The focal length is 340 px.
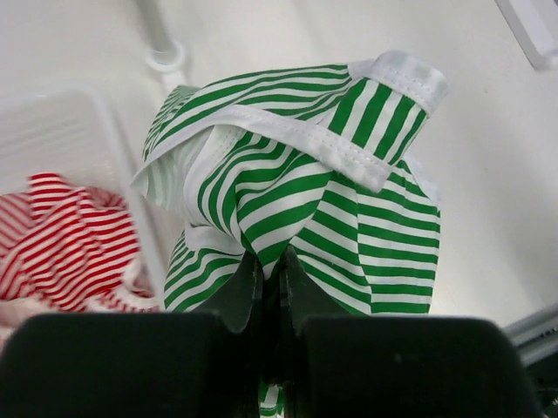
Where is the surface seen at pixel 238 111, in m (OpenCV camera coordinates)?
(-0.017, -0.041, 0.138)

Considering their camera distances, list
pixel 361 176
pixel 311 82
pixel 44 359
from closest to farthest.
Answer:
pixel 44 359 < pixel 361 176 < pixel 311 82

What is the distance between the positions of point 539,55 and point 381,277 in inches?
20.69

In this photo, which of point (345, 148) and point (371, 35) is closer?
point (345, 148)

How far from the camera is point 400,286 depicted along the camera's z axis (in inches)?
6.35

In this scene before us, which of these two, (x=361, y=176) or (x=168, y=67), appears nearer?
(x=361, y=176)

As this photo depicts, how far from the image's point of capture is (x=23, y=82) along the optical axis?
474 mm

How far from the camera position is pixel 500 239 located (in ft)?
1.432

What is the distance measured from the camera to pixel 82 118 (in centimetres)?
38.7

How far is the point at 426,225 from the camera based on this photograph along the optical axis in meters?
0.168

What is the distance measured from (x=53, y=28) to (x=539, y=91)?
0.716m

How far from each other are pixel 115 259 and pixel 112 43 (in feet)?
1.100

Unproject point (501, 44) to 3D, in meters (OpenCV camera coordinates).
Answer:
(0.333, -0.252, 0.505)

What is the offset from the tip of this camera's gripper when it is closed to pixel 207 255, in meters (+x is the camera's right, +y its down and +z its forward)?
(-0.030, 0.000, 0.001)

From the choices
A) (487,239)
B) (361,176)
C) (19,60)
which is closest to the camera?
(361,176)

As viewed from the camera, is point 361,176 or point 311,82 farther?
point 311,82

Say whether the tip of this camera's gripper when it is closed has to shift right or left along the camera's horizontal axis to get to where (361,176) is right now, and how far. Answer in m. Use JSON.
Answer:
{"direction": "right", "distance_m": 0.030}

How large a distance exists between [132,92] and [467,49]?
19.46 inches

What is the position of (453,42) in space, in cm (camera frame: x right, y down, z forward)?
(26.0, -25.5, 50.4)

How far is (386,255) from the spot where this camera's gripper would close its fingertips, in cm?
5.2

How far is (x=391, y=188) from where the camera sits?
0.515 feet

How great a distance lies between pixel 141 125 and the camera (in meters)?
0.462

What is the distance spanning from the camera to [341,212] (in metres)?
0.132

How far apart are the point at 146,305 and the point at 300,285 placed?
1.008 ft

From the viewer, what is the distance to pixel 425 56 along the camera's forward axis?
49.6cm

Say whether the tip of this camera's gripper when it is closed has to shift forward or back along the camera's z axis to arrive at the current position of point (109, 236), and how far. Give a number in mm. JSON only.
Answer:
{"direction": "forward", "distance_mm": 200}

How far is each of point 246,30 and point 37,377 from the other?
1.804 feet
